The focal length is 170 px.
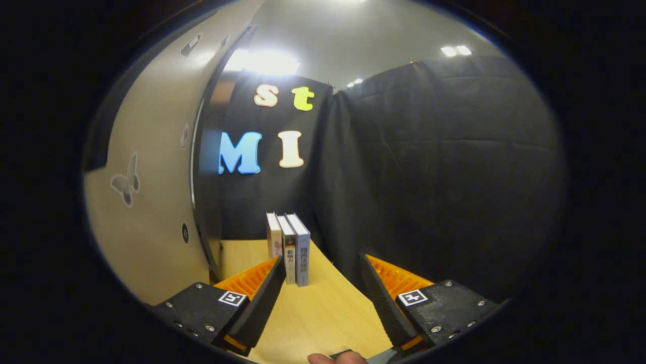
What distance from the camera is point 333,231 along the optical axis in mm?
1068

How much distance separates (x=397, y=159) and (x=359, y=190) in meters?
0.322

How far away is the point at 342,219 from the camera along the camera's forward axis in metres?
1.042

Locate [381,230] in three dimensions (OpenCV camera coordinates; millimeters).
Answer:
(320, 277, 825)

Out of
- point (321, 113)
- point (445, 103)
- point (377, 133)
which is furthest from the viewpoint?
point (321, 113)

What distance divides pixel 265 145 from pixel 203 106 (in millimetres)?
841

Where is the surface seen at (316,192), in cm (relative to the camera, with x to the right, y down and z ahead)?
(-6.0, 6.1, 124.7)

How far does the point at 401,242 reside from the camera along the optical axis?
2.355 feet

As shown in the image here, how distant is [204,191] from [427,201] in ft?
2.745

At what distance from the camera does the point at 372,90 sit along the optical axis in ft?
3.188

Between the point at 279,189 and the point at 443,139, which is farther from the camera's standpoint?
the point at 279,189

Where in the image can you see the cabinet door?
[151, 202]

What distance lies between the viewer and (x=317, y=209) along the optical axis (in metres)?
1.217

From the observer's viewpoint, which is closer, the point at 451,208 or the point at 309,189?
the point at 451,208

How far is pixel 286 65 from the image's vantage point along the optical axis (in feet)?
3.913

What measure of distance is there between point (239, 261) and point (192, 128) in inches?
21.77

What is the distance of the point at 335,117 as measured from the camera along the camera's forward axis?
50.72 inches

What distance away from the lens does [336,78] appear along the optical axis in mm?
1519
